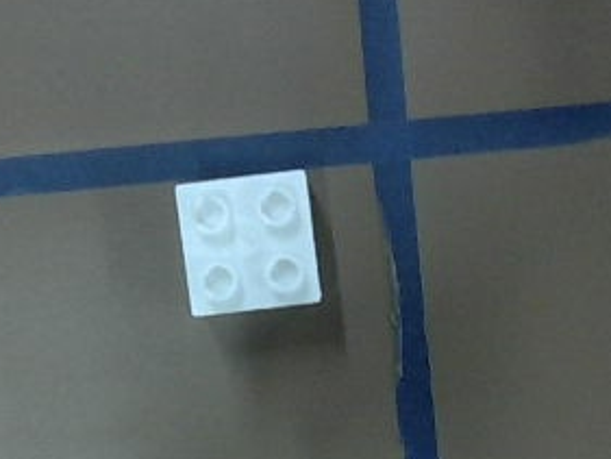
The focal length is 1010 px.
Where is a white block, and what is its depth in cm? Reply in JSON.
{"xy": [248, 227], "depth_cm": 24.4}
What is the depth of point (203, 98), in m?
0.261
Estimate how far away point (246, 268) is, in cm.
24.5
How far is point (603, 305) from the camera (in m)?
0.268
